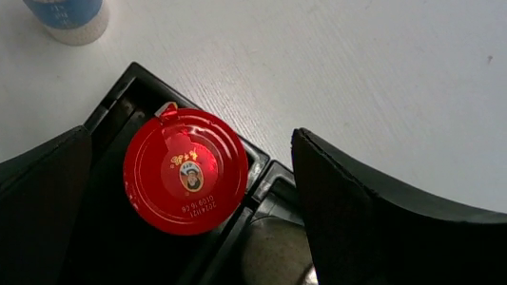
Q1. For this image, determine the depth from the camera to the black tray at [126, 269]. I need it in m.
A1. Looks like 0.300 meters.

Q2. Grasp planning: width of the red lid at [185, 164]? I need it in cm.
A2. 6.4 centimeters, roughly.

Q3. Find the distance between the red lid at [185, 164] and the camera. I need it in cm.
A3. Depth: 19.4 centimeters.

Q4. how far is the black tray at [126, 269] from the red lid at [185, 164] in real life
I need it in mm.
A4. The distance is about 159 millimeters.

